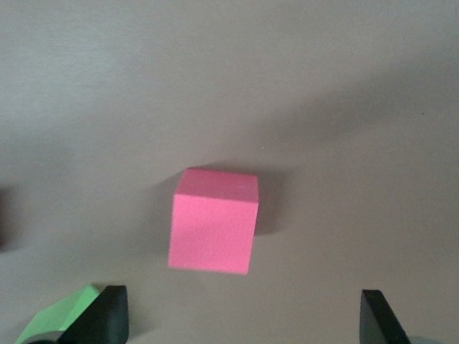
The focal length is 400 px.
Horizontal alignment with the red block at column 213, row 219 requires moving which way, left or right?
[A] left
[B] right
[A] left
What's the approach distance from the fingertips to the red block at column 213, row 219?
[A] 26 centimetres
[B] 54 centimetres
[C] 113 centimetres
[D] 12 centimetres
[D] 12 centimetres
